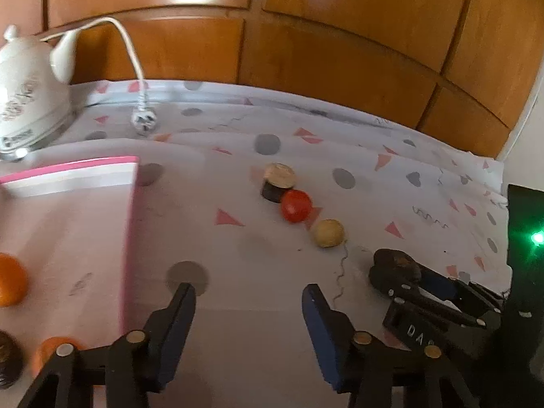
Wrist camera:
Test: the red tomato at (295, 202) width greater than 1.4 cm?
Yep
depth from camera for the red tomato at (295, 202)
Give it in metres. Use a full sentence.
The camera is separated from the red tomato at (295, 202) by 0.215 m.
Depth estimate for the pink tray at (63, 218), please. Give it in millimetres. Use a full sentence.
From the viewpoint of this photo, the pink tray at (63, 218) is 180 mm away.
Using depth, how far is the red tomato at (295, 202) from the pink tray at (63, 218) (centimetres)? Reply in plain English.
Straight-line distance, the red tomato at (295, 202) to the pink tray at (63, 218): 21.1 cm.
